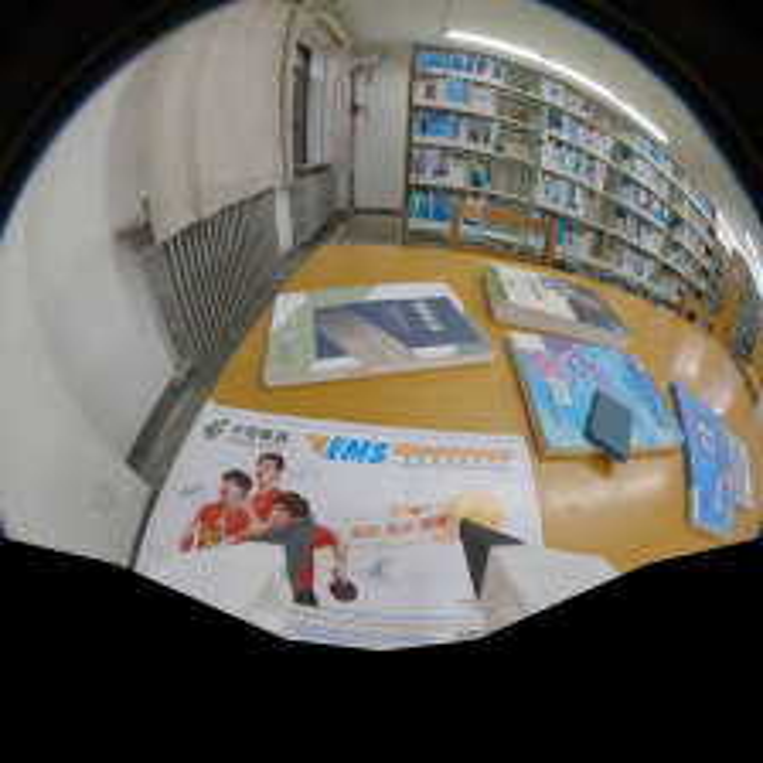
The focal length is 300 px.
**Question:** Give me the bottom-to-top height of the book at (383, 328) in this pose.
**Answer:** 1.9cm

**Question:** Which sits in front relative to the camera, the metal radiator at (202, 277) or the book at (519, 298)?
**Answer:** The book

